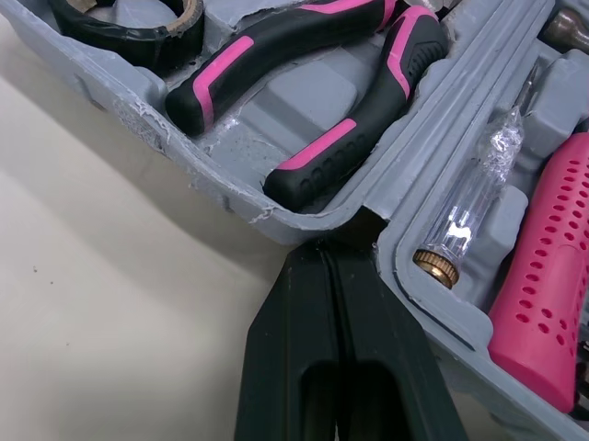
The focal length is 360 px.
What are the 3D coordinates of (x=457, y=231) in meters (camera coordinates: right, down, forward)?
(0.044, 0.003, 0.097)

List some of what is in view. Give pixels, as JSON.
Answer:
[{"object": "hinge notch", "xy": [361, 223]}]

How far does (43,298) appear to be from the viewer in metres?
0.084

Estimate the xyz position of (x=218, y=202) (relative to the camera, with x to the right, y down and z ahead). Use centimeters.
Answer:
(-1.8, -0.5, 8.7)

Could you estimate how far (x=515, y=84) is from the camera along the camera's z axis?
0.428ft

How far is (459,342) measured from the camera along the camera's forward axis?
77mm

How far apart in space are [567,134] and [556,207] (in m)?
0.034

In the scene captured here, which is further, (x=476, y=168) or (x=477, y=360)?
(x=476, y=168)

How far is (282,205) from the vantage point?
0.089m

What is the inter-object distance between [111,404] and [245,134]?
0.075m

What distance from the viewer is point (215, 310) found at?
3.59 inches

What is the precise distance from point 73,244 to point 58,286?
0.011 metres

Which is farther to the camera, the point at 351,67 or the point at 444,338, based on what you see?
the point at 351,67

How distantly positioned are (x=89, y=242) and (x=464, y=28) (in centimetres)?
14.6

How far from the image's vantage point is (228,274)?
9.5 cm

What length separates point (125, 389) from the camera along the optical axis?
8.0 cm

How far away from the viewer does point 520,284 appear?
0.094 metres

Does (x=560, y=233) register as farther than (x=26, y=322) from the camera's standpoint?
Yes
